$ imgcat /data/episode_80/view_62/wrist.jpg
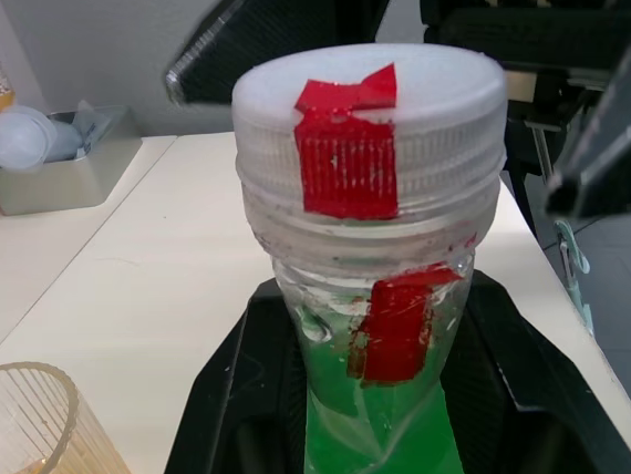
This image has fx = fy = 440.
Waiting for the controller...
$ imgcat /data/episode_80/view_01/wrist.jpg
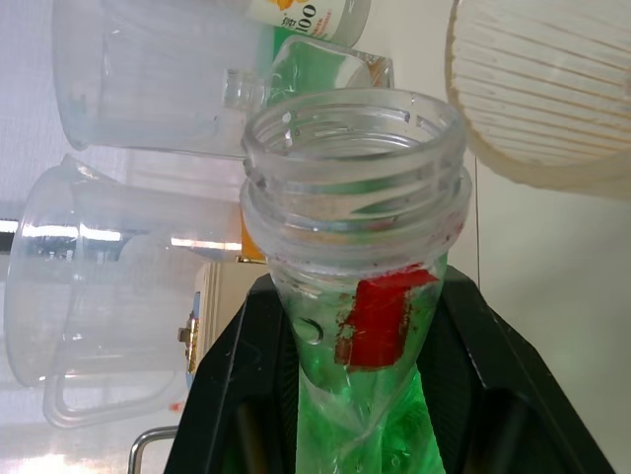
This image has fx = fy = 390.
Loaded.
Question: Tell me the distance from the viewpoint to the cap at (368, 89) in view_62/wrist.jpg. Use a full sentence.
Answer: Along the camera's viewing axis, the cap at (368, 89) in view_62/wrist.jpg is 5.5 centimetres out.

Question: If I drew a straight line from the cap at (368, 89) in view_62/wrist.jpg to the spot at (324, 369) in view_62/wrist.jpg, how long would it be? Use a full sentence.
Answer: The direct distance between the cap at (368, 89) in view_62/wrist.jpg and the spot at (324, 369) in view_62/wrist.jpg works out to 4.2 centimetres.

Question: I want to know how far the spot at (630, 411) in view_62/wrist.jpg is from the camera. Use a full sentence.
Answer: As far as I can tell, the spot at (630, 411) in view_62/wrist.jpg is 21.9 centimetres from the camera.

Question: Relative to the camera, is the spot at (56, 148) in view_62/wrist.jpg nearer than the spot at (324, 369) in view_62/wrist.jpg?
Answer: no

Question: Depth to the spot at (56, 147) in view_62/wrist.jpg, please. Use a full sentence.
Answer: The range from the camera to the spot at (56, 147) in view_62/wrist.jpg is 44.5 centimetres.

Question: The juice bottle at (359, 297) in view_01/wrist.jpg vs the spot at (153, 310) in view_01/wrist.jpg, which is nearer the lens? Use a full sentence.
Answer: Measured from the camera, the closer of the juice bottle at (359, 297) in view_01/wrist.jpg and the spot at (153, 310) in view_01/wrist.jpg is the juice bottle at (359, 297) in view_01/wrist.jpg.

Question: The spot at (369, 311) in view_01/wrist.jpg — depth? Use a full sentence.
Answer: The image puts the spot at (369, 311) in view_01/wrist.jpg at a depth of 6.3 centimetres.

